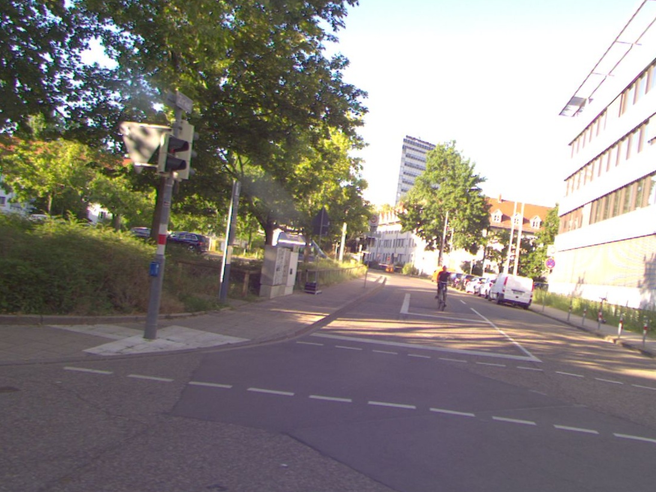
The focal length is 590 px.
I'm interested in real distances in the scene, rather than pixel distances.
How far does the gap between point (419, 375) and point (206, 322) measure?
4516mm

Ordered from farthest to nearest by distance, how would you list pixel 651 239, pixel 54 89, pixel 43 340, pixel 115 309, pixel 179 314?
pixel 651 239 > pixel 54 89 > pixel 179 314 > pixel 115 309 > pixel 43 340

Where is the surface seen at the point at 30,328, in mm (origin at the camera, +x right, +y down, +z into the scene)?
(-4004, 1091, 8641)

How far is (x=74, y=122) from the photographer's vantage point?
18894mm

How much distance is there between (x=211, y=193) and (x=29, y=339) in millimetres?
10026

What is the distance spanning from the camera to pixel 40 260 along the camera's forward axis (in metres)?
9.37

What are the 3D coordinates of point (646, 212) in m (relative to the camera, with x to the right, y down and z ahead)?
(19.21, -1.95, 33.82)

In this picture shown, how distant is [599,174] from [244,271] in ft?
130

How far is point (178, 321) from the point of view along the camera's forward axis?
10938 millimetres

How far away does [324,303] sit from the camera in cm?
1930

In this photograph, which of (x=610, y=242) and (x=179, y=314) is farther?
(x=610, y=242)

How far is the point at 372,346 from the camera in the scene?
439 inches

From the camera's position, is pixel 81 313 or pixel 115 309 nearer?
pixel 81 313

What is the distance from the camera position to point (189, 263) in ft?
55.0

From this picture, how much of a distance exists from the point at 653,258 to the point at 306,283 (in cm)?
2076

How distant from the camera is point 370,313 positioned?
1826 cm

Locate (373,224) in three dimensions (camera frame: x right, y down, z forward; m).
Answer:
(2.51, -1.08, 31.75)

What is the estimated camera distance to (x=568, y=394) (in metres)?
8.12

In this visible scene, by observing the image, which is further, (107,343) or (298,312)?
(298,312)

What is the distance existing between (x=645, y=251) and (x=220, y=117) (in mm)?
26727

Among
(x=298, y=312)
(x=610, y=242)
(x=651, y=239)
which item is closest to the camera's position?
(x=298, y=312)

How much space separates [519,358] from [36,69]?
1621 centimetres

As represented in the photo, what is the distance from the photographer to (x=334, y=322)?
14874 mm
